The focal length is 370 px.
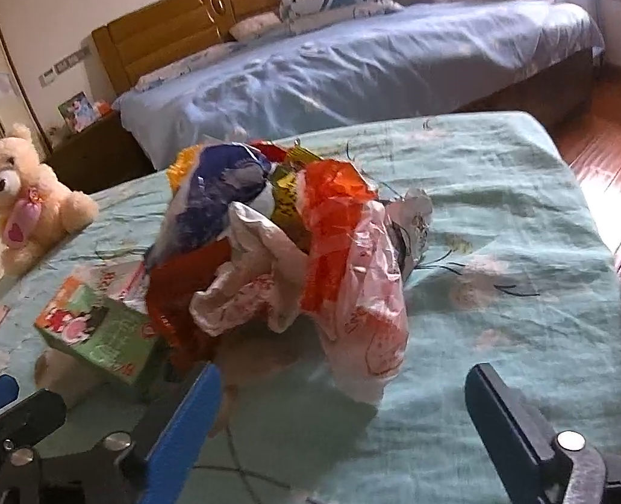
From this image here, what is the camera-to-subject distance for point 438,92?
2.463ft

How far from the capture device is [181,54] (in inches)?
84.85

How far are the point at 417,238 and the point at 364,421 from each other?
100mm

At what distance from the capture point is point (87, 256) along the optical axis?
0.402 m

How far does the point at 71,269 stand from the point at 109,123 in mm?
1950

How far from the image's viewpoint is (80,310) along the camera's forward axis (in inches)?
8.12

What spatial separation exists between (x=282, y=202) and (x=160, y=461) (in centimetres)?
16.6

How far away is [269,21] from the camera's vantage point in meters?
2.241

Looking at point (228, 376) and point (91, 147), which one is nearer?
point (228, 376)

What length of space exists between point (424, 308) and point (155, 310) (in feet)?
0.487

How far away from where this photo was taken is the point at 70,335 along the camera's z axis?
0.627ft

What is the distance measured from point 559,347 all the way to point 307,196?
0.486 feet

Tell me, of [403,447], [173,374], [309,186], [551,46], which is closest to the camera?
[403,447]

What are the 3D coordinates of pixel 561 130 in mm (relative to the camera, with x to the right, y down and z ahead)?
(1038, -527, 1242)

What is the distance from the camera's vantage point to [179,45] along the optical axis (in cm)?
213.1

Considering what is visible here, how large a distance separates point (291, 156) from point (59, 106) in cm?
238.2

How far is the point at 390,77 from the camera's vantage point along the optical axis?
2.220 feet

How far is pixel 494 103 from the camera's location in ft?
2.925

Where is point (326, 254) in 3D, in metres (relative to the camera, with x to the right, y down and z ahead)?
(0.007, 0.001, 0.170)

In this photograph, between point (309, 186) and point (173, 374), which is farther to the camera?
point (173, 374)

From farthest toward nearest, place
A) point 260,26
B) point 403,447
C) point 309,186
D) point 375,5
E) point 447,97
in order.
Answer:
point 260,26
point 375,5
point 447,97
point 309,186
point 403,447

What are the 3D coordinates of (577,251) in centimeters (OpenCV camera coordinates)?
(16.4, -0.2, 18.7)

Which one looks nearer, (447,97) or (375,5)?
(447,97)
